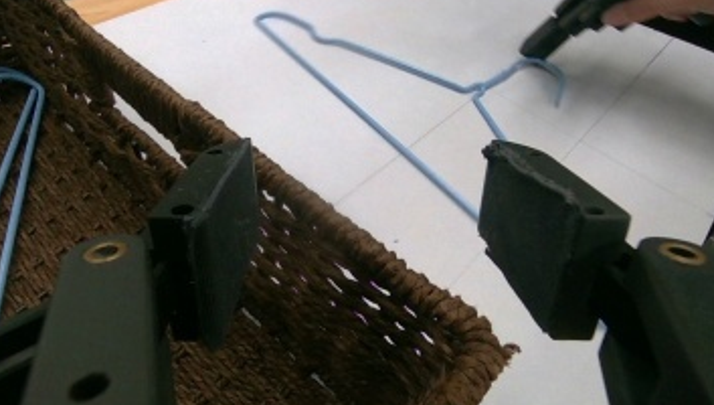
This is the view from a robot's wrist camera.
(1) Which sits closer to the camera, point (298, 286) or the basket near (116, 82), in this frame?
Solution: point (298, 286)
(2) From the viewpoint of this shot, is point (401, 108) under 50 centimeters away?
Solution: yes
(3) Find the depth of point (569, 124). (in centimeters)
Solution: 38.5 centimeters
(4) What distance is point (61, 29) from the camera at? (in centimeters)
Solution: 21.7 centimeters
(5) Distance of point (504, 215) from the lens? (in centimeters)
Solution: 10.4 centimeters
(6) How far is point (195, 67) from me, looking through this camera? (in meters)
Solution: 0.374 meters
